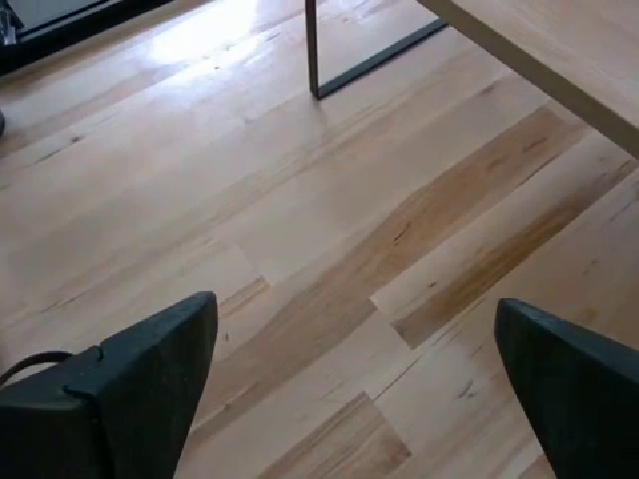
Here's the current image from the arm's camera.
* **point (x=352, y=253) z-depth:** 30.7 centimetres.
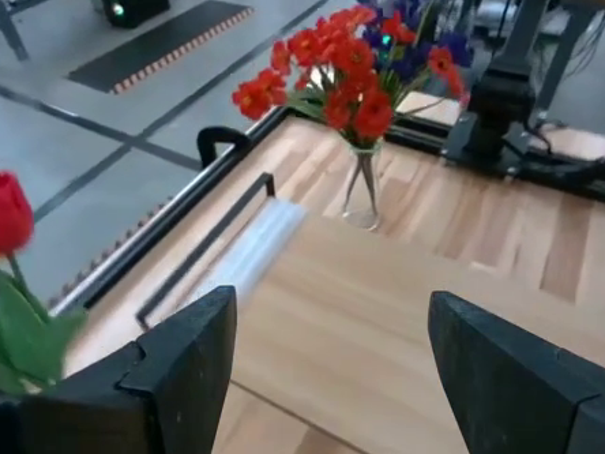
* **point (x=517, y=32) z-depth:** 63.6 centimetres.
